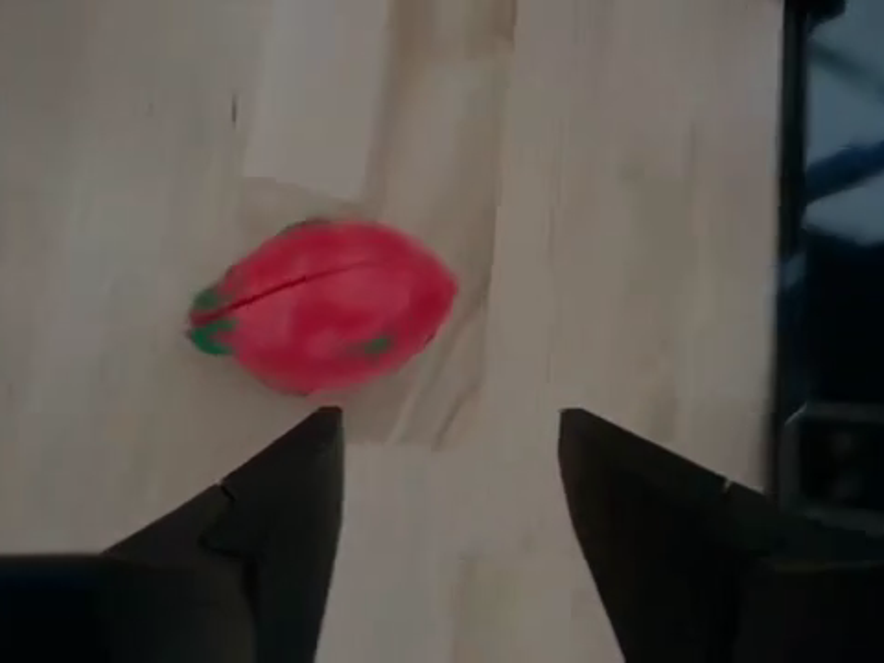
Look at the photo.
The physical width of the red toy fruit comes out to 55 mm.
